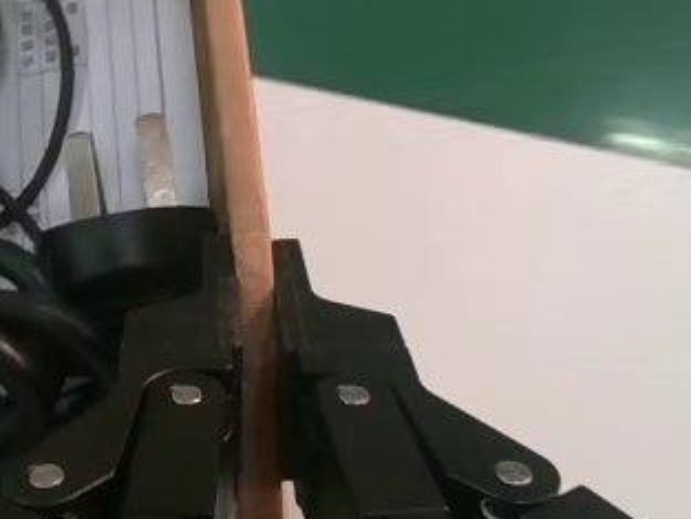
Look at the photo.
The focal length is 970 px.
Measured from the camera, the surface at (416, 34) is 58.5 centimetres away.
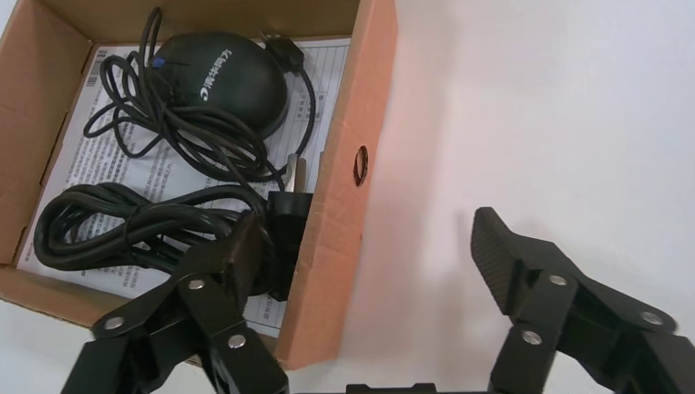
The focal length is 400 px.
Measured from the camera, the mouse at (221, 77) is 20.2 centimetres away.
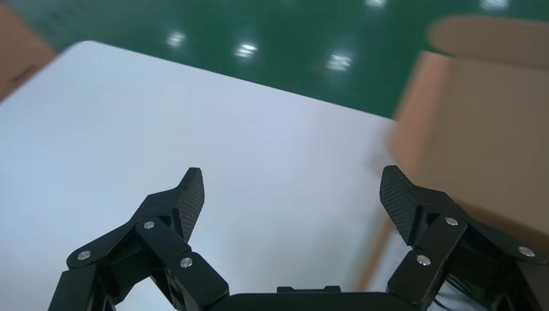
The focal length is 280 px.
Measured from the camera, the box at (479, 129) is 29.4 centimetres away.
